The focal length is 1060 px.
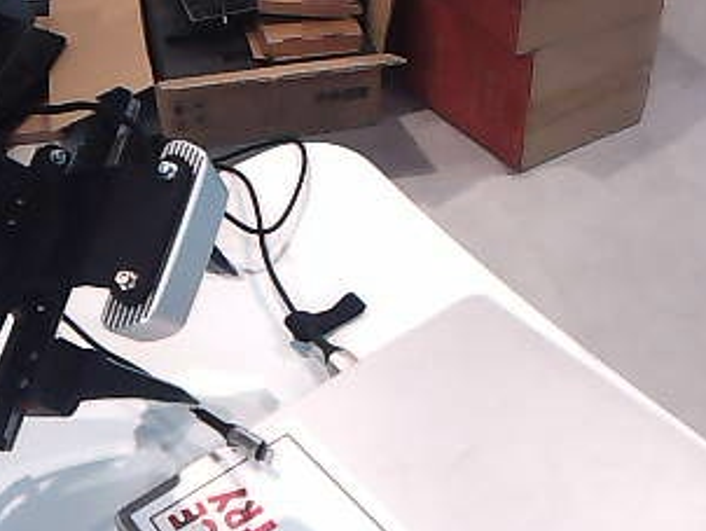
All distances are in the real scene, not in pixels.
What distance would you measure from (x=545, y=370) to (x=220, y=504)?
0.172 metres

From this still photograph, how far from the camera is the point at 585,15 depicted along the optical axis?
1.704 meters

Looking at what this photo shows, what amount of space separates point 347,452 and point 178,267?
0.503 feet

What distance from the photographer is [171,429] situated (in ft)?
1.704

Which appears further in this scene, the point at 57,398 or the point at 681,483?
the point at 681,483

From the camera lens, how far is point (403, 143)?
1913 mm

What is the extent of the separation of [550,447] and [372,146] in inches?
56.88

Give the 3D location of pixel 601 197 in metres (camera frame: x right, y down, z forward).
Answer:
(0.406, -0.112, 1.785)

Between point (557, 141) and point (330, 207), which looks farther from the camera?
point (557, 141)

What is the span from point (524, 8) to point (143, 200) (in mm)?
1326

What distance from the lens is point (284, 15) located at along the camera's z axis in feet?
6.222

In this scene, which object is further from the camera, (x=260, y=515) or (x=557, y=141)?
(x=557, y=141)

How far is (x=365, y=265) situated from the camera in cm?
62.3

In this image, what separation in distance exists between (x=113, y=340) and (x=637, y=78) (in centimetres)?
147.9

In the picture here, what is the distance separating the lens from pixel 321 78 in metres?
1.864

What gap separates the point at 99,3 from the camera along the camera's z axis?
2.055 m

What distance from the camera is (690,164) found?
72.83 inches

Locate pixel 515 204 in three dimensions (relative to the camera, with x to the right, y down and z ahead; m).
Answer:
(0.266, -0.101, 1.777)

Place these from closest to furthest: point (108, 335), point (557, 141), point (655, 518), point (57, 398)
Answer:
point (57, 398) → point (655, 518) → point (108, 335) → point (557, 141)

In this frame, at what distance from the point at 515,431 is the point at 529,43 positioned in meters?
1.260

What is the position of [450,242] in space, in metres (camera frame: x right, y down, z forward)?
(0.057, -0.014, 0.640)

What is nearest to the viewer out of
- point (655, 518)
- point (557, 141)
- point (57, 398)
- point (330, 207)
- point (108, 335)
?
point (57, 398)

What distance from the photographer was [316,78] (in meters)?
1.861
